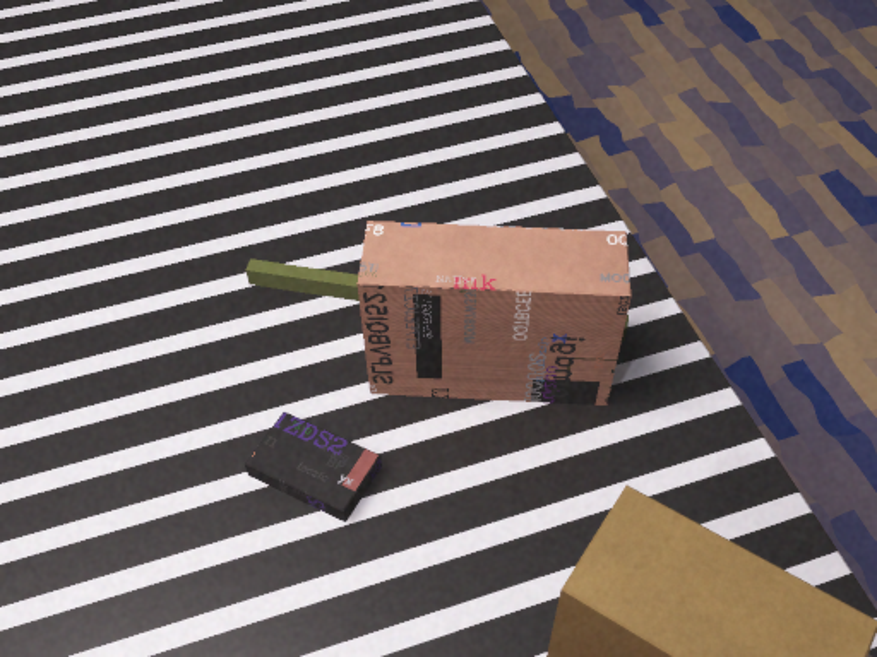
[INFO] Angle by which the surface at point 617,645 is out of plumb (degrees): 0°
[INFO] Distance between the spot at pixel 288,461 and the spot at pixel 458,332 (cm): 12 cm
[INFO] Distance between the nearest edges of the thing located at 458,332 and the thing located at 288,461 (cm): 4 cm
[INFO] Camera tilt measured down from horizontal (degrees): 51°
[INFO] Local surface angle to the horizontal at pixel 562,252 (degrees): 0°
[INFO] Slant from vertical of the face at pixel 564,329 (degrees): 0°
